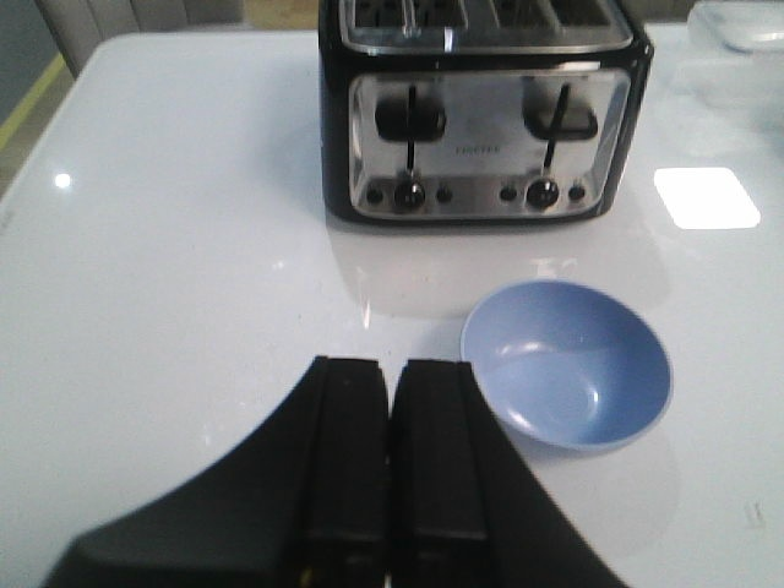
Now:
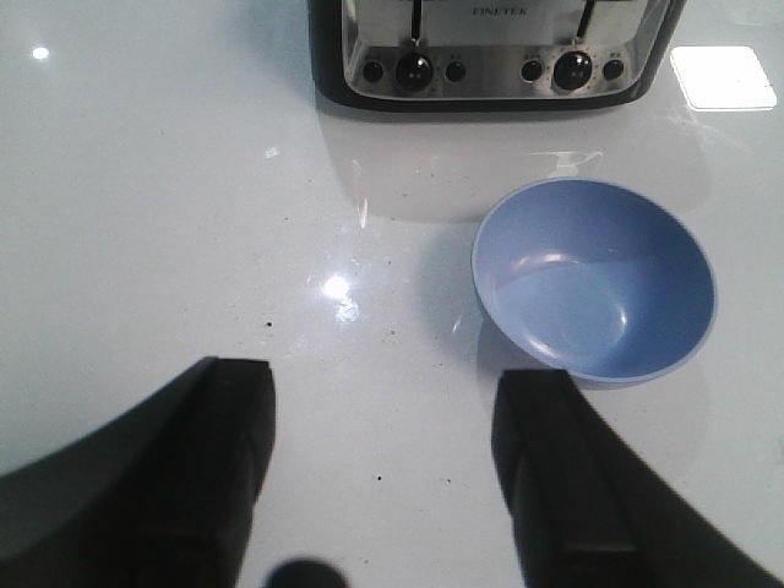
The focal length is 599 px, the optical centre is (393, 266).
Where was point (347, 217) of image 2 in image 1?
[352, 315]
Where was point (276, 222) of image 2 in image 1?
[290, 320]
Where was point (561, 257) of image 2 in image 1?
[539, 347]
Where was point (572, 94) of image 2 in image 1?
[544, 213]
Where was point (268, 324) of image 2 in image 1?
hidden
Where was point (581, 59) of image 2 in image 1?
[548, 185]
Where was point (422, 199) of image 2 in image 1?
[417, 299]
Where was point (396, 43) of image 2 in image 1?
[394, 174]
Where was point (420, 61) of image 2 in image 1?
[414, 188]
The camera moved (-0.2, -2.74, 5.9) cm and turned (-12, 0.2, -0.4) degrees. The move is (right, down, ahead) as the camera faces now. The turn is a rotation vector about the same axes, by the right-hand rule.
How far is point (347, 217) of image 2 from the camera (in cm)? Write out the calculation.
Same point in image 1: (352, 315)
Lens distortion: small
With the camera's turn undone = (352, 315) rotated by (12, -0.2, 0.4) degrees = (350, 189)
Parallax in y = 189 - 217 = -28 px
Pixels from centre = 189 - 266 = -77 px
Depth = (focal length * move down - pixels from centre * move ahead) / parallax = (599 * (-2.74) - (-77) * 5.9) / (-28) = (-1641.26 - (-454.3)) / (-28) = -1186.96 / (-28) = 42.4 cm
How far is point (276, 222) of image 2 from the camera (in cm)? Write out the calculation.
Same point in image 1: (290, 320)
Lens distortion: small
With the camera's turn undone = (290, 320) rotated by (12, -0.2, 0.4) degrees = (288, 193)
Parallax in y = 193 - 222 = -29 px
Pixels from centre = 193 - 266 = -73 px
Depth = (focal length * move down - pixels from centre * move ahead) / parallax = (599 * (-2.74) - (-73) * 5.9) / (-29) = (-1641.26 - (-430.7)) / (-29) = -1210.56 / (-29) = 41.7 cm
